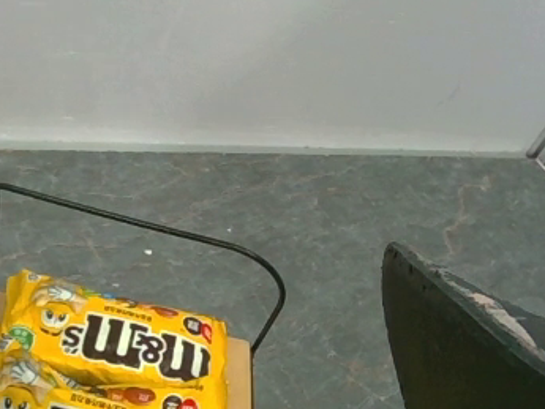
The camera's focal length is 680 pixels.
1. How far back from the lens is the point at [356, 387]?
62.4 centimetres.
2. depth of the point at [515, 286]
80.8 centimetres.
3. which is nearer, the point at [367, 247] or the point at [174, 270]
The point at [174, 270].
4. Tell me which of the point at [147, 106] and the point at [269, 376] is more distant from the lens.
The point at [147, 106].
